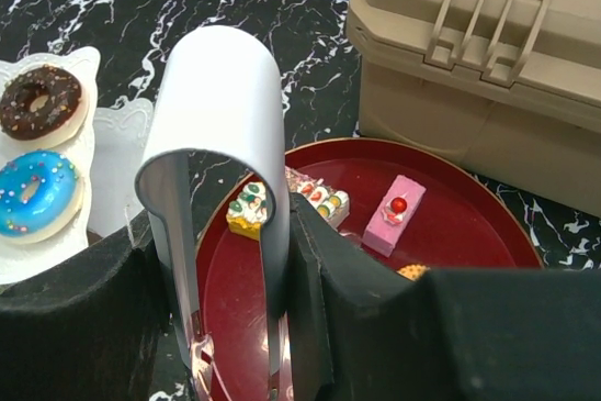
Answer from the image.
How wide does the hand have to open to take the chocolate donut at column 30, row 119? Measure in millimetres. 65 millimetres.
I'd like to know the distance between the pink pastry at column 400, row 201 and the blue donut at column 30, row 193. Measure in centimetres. 29.3 centimetres.
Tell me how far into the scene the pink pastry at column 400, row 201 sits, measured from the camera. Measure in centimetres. 41.1 centimetres.
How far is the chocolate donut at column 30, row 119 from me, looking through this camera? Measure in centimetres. 34.4 centimetres.
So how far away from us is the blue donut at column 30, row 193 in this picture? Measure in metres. 0.320 metres.
